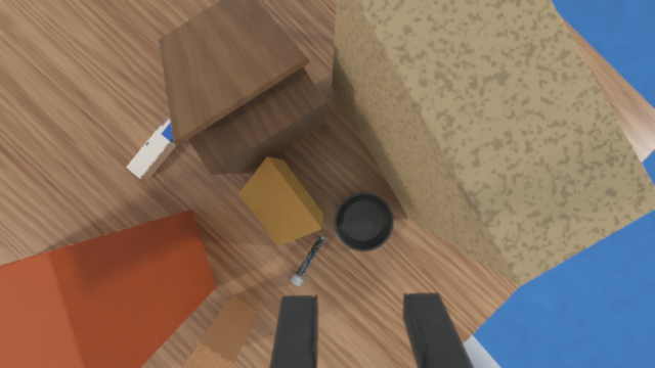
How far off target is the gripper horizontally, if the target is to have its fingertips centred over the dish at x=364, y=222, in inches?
0.9
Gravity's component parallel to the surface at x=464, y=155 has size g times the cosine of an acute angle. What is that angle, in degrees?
90
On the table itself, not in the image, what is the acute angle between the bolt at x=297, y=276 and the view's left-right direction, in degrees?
58
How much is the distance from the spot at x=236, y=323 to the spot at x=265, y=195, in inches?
4.4
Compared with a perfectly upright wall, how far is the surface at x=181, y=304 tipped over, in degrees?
0
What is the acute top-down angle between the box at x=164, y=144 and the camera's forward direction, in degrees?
41
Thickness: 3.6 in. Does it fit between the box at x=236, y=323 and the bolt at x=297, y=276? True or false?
False.
